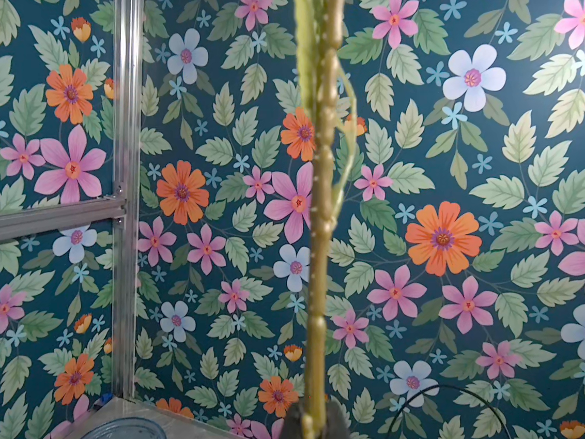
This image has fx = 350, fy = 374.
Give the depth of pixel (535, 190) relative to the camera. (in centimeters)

It's about 52.0 centimeters away.

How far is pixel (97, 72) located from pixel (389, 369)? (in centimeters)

It comes to 74.1 centimeters.

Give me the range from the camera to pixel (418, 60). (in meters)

It's roughly 0.540 meters from the lens.

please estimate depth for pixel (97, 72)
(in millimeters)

About 644 millimeters from the camera.

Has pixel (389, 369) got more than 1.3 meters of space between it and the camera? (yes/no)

no

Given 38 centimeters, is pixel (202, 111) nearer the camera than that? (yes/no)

no

